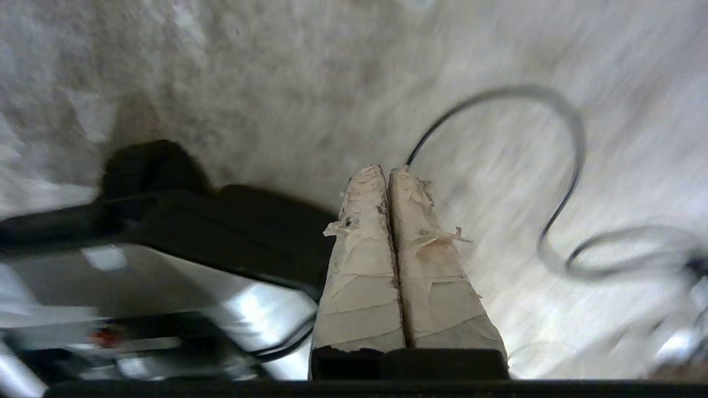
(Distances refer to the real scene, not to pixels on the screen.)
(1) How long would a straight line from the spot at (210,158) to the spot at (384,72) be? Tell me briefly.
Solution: roughly 28.3cm
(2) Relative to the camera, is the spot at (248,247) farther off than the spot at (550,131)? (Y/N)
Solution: N
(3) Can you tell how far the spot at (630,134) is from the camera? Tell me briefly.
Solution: The spot at (630,134) sits about 47.5cm away.
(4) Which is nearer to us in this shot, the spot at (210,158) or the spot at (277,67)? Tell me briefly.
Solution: It looks like the spot at (277,67) is nearer.
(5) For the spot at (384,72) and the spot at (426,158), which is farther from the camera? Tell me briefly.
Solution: Probably the spot at (426,158).
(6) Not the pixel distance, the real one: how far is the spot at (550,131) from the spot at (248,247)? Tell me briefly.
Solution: It's about 41.3cm.
